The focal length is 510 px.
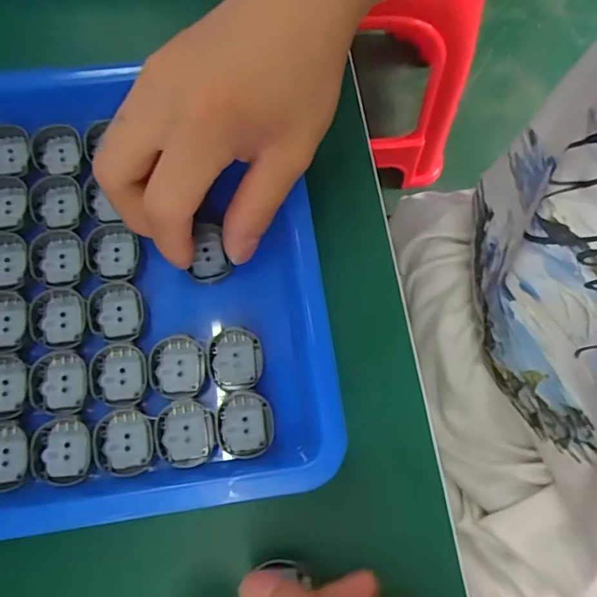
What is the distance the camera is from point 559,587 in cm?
32.1

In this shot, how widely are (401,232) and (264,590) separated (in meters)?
0.278

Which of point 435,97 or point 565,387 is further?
point 435,97

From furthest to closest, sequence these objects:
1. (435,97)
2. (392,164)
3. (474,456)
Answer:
(392,164), (435,97), (474,456)

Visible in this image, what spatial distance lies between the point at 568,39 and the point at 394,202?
545 millimetres

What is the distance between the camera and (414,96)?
1143mm

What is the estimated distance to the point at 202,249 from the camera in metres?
0.255

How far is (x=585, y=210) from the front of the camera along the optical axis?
9.06 inches

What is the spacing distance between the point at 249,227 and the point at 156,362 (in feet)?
0.249

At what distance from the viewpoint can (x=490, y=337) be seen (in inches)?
11.77

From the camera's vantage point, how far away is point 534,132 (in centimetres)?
27.2

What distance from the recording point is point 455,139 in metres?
1.039

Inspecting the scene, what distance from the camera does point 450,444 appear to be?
343 millimetres

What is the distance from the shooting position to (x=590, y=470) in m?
0.263

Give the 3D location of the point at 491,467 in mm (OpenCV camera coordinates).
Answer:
(124, 109, 329)

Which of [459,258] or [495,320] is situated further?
[459,258]

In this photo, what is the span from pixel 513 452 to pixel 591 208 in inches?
6.59

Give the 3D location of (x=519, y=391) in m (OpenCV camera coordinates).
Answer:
(0.125, 0.052, 0.290)

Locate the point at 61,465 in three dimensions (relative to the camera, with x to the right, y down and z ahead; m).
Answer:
(-0.103, 0.073, 0.222)

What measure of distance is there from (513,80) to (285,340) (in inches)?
43.20

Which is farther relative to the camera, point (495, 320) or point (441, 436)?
point (441, 436)

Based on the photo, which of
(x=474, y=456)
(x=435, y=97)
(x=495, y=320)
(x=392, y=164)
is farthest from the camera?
(x=392, y=164)

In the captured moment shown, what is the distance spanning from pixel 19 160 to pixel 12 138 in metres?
0.013
